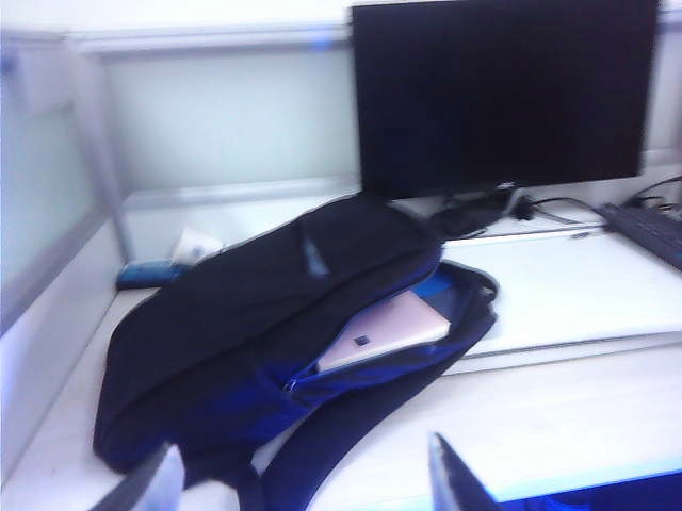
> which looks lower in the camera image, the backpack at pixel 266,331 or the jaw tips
The jaw tips.
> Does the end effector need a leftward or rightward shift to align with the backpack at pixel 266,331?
Left.
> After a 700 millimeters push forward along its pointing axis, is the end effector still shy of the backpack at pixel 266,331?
Nope.
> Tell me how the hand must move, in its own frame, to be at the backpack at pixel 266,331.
Left 79 millimeters, down 226 millimeters, forward 329 millimeters.
